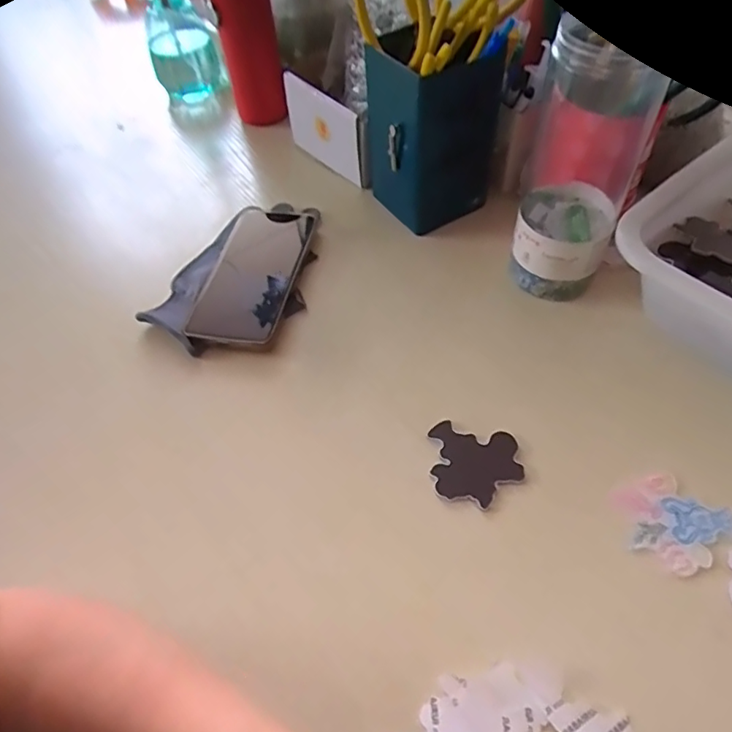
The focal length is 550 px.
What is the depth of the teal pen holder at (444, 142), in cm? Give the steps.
Edges: (413, 24), (413, 232)
Real span ≈ 19.0 cm
Span in the image = 232 − 24 = 208 px
Depth = focal length × real span / span in the image = 550 × 19.0 / 208 = 50.2 cm
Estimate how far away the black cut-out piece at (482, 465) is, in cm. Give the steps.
Edges: (429, 472), (524, 472)
Real span ≈ 6.5 cm
Span in the image = 524 − 429 = 95 px
Depth = focal length × real span / span in the image = 550 × 6.5 / 95 = 37.6 cm
